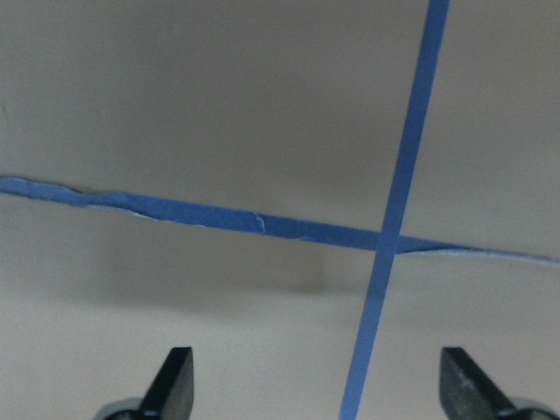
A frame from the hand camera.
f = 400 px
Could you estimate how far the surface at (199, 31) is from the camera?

roughly 19.0 cm

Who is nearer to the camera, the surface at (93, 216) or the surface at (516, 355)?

the surface at (93, 216)

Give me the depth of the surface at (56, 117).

roughly 18.8 cm

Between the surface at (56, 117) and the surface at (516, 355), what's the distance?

roughly 27.3 cm

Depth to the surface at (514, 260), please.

roughly 21.8 cm

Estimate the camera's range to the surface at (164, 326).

roughly 20.8 cm

